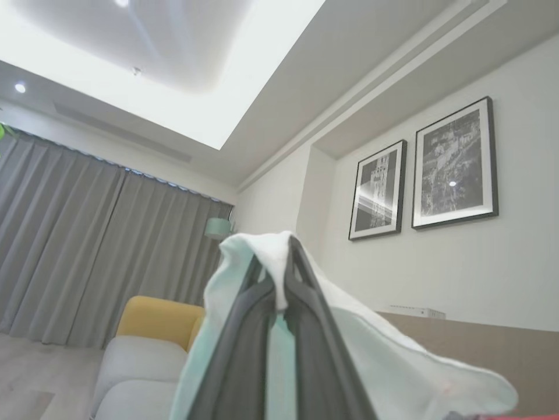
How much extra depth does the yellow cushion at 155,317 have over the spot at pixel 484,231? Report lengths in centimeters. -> 126
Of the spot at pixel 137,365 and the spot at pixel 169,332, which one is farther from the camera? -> spot at pixel 169,332
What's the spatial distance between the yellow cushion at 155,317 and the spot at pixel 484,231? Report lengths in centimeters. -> 249
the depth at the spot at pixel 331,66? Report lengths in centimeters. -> 195
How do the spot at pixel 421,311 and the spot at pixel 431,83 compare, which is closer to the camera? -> spot at pixel 421,311
